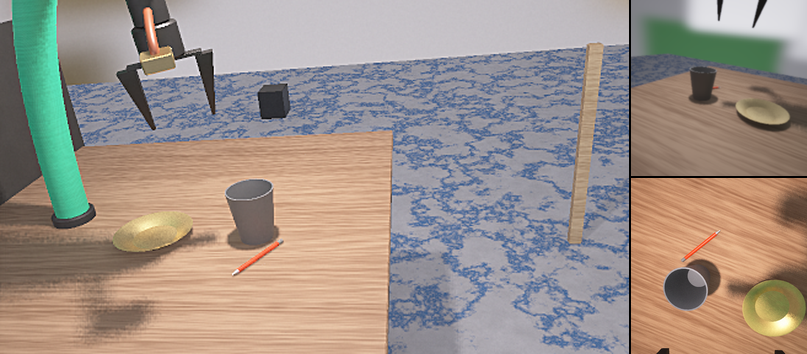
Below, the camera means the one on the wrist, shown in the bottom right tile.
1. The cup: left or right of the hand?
With respect to the fingers, the cup is located on the left.
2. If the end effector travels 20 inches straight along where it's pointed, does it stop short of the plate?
No
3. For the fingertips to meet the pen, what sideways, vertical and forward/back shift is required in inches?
Relative to the jaws and in their own frame, the pen is 2.3 inches to the left, 3.4 inches up and 9.6 inches forward.
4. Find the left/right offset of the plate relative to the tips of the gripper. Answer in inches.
The sideways correction needed to align the end effector with the plate is 5.3 inches to the right.
